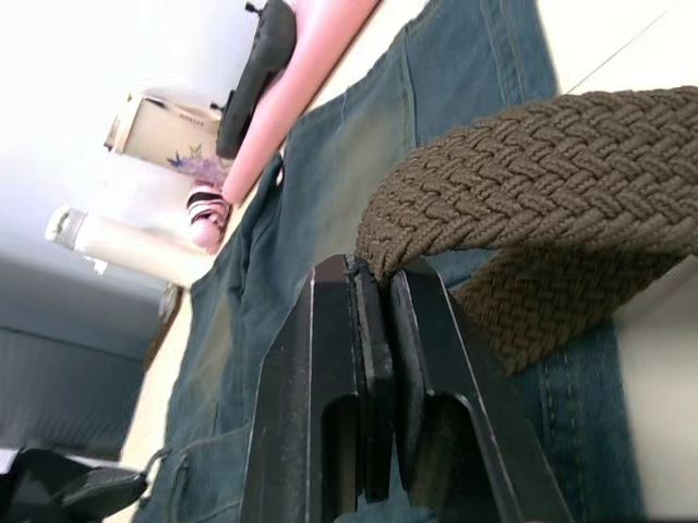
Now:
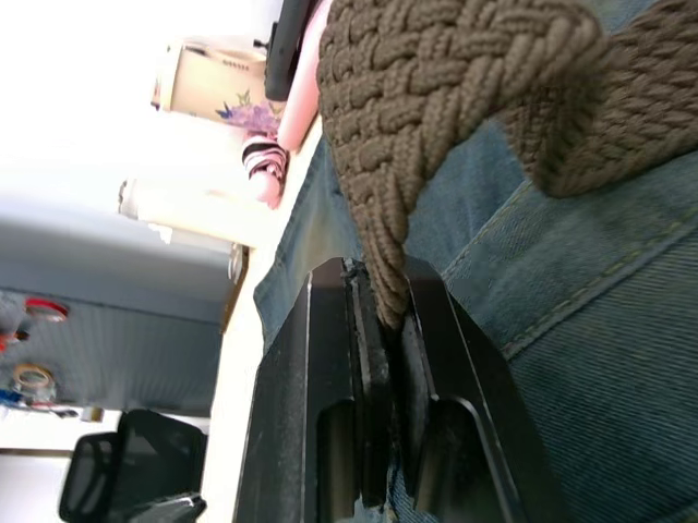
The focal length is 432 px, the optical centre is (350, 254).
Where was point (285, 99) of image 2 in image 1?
[233, 158]
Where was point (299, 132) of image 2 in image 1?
[243, 189]
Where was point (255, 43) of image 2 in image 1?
[212, 105]
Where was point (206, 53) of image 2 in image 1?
[165, 107]
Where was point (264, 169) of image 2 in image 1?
[206, 217]
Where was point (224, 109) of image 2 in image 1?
[175, 158]
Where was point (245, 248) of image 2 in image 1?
[180, 289]
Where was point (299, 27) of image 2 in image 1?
[253, 100]
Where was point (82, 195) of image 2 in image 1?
[15, 218]
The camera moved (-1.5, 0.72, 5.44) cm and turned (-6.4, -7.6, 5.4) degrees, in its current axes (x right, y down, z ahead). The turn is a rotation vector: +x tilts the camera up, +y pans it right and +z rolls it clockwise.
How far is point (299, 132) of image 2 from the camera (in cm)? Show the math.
In image 1: (243, 189)
Lens distortion: small
Without the rotation = (243, 189) rotated by (6.4, 7.6, -5.4) degrees = (293, 149)
Disparity in y = 149 - 132 = 17 px
Pixels from centre = 149 - 254 = -105 px
Depth = (focal length * move down - pixels from centre * move ahead) / disparity = (432 * 0.72 - (-105) * 5.44) / 17 = (311.04 - (-571.2)) / 17 = 882.24 / 17 = 51.9 cm
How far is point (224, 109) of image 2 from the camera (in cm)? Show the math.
In image 1: (175, 158)
Lens distortion: small
Without the rotation = (175, 158) rotated by (6.4, 7.6, -5.4) degrees = (224, 126)
Disparity in y = 126 - 109 = 17 px
Pixels from centre = 126 - 254 = -128 px
Depth = (focal length * move down - pixels from centre * move ahead) / disparity = (432 * 0.72 - (-128) * 5.44) / 17 = (311.04 - (-696.32)) / 17 = 1007.36 / 17 = 59.3 cm
